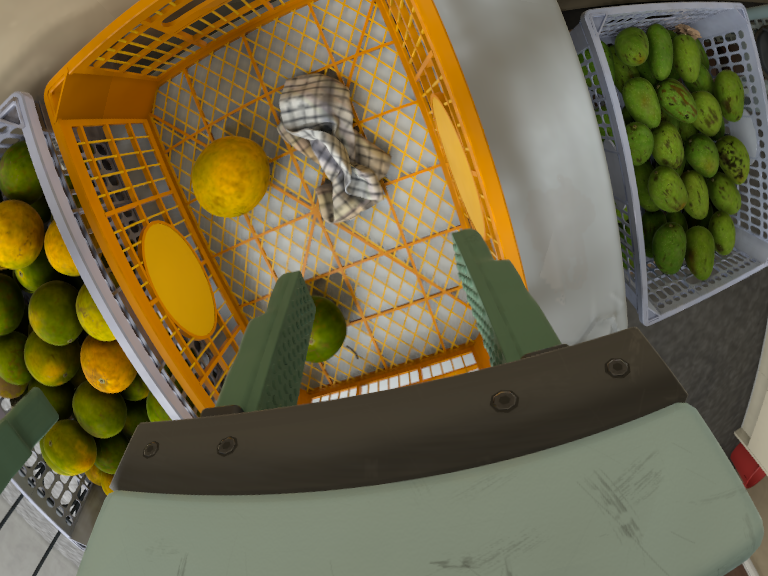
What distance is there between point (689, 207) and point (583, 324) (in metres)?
0.35

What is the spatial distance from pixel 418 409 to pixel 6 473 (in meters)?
0.18

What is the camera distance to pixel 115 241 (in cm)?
24.9

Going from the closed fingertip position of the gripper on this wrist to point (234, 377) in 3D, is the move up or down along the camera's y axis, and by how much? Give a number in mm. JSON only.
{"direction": "down", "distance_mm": 32}

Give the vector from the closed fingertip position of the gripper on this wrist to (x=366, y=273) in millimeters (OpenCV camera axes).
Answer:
(-16, -8, 222)

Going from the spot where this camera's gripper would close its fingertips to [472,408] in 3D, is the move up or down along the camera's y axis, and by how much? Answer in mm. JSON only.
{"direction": "down", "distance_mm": 26}

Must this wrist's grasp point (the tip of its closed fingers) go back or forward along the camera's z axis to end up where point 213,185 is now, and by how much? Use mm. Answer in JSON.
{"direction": "forward", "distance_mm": 124}

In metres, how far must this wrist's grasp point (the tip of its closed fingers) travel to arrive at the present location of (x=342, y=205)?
0.18

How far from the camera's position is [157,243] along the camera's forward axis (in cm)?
29.8

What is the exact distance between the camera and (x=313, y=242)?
368 mm

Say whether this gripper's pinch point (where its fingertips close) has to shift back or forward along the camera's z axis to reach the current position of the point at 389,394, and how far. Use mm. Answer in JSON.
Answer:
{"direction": "back", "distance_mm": 87}

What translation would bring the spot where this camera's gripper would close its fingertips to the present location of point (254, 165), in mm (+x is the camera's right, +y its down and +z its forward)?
(-104, -93, 134)

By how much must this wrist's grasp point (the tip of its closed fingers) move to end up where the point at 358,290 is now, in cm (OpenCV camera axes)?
(-2.4, 0.9, 23.4)

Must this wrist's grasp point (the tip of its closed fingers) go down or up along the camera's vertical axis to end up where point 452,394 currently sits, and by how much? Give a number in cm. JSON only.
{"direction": "down", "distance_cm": 2.4}

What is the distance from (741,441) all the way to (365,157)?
2.67 metres

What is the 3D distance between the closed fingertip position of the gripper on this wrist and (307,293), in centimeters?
3.1

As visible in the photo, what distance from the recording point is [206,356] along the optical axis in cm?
41.8

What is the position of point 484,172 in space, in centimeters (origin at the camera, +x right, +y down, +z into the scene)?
(6.1, -7.0, 21.8)

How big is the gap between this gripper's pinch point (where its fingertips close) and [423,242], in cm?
21.5

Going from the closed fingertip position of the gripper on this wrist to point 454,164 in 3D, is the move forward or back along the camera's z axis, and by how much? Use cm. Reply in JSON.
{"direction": "forward", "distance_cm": 13.7}
